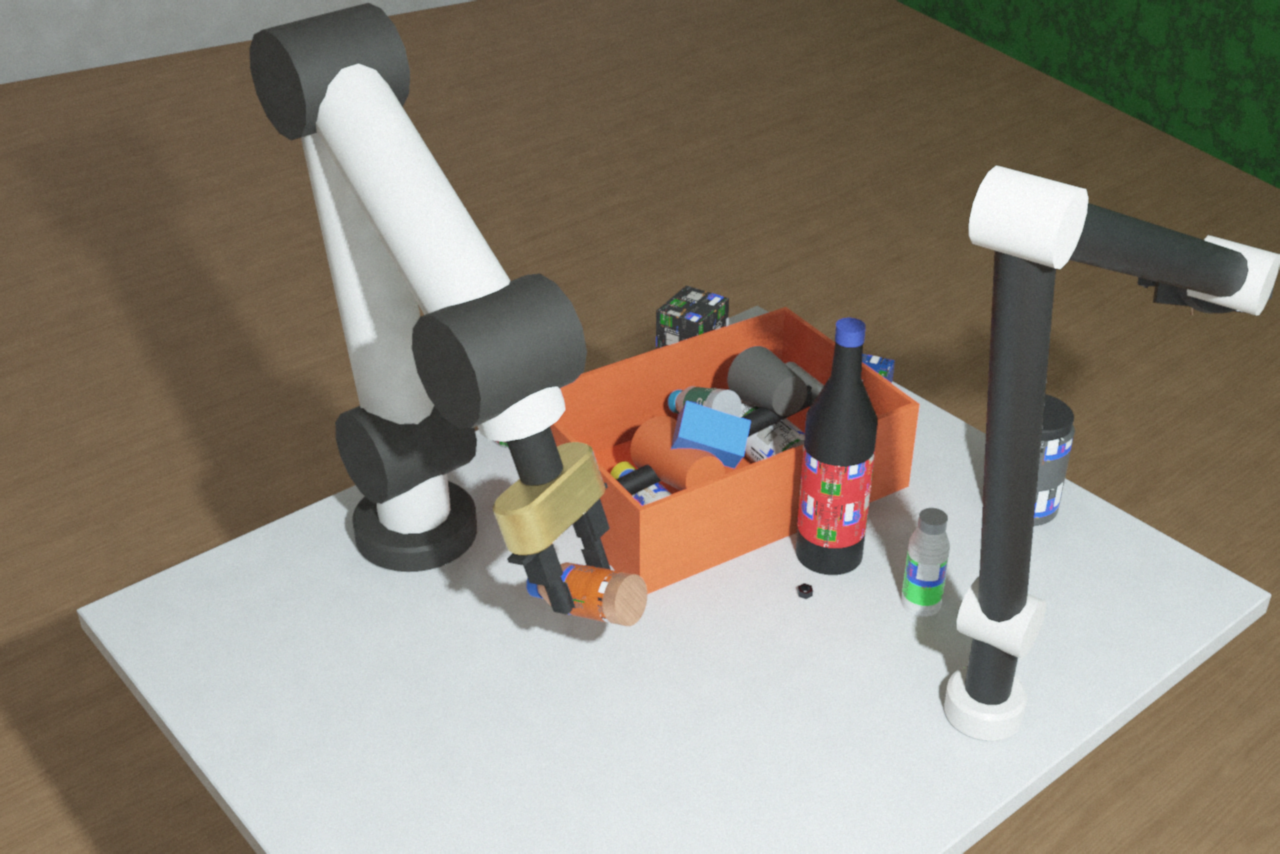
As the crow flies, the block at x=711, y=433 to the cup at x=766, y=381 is 0.12m.
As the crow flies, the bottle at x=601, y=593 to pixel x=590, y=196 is 2.58m.
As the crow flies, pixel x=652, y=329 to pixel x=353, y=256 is 1.86m.
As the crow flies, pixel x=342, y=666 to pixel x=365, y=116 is 0.56m.
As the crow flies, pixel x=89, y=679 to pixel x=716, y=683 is 1.34m.
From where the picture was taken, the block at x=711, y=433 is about 1.65m away.
